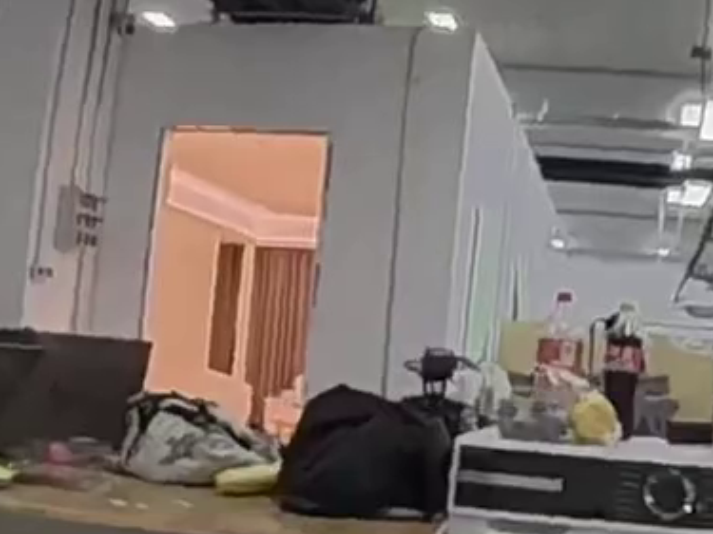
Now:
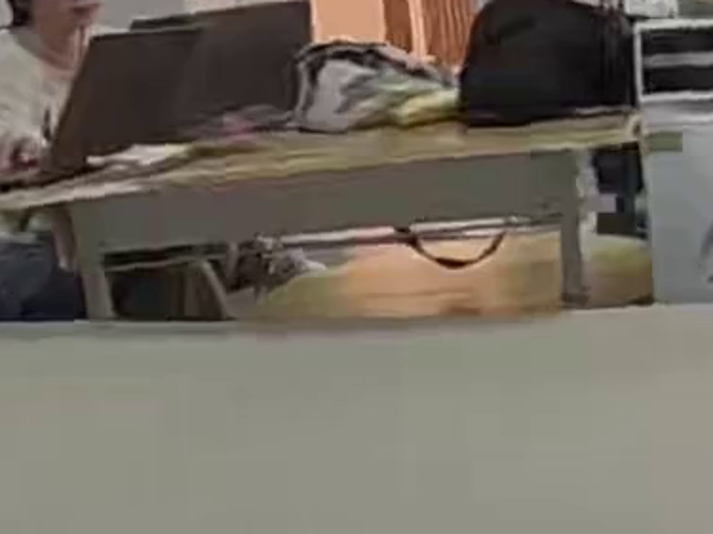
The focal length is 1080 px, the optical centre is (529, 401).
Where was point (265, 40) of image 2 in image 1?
[103, 377]
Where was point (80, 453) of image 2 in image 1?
out of view
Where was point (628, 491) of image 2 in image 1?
out of view
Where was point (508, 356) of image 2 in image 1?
out of view
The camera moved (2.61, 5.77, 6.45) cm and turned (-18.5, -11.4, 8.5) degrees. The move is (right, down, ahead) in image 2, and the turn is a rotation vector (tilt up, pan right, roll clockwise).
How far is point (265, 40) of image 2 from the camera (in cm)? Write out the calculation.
Same point in image 1: (103, 377)
Lens distortion: too large to triangulate
Estimated depth: about 163.5 cm
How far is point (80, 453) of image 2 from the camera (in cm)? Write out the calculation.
Same point in image 1: out of view, so can't triangulate
Estimated depth: about 81.5 cm
